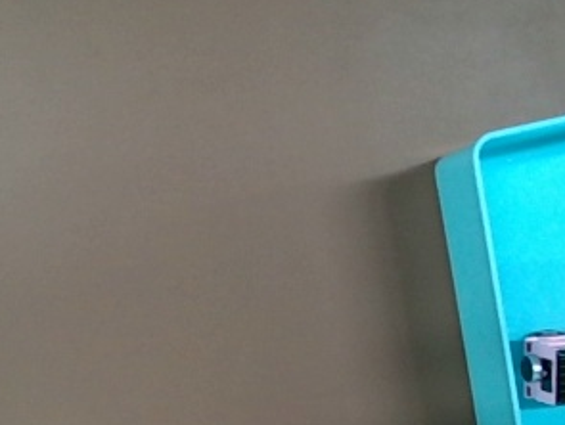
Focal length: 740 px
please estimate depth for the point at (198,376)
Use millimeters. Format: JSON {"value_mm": 559}
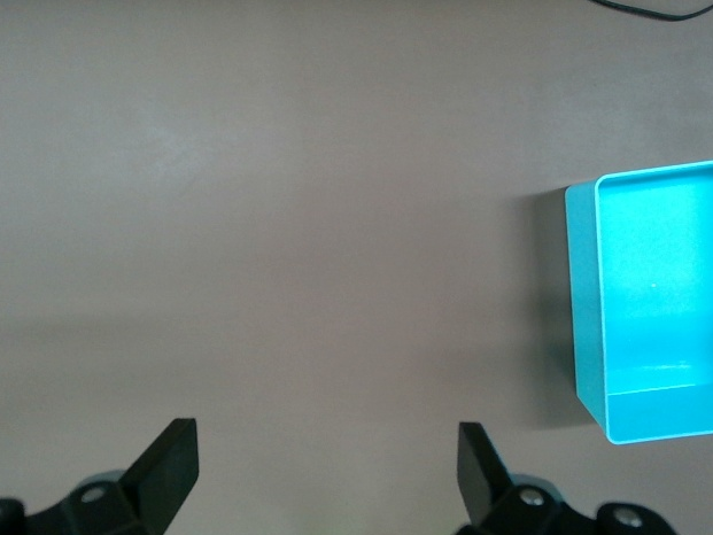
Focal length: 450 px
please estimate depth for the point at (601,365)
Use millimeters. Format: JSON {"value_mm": 519}
